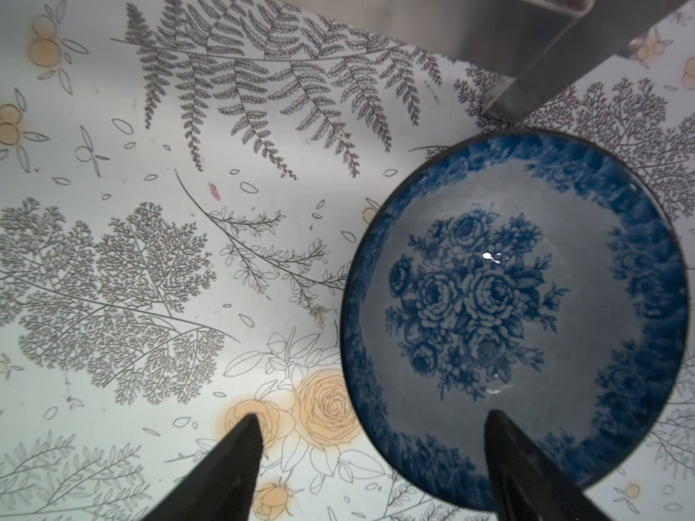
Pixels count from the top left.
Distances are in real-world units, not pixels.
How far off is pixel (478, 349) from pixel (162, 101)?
7.0 inches

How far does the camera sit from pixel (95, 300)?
5.7 inches

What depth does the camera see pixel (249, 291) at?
5.7 inches

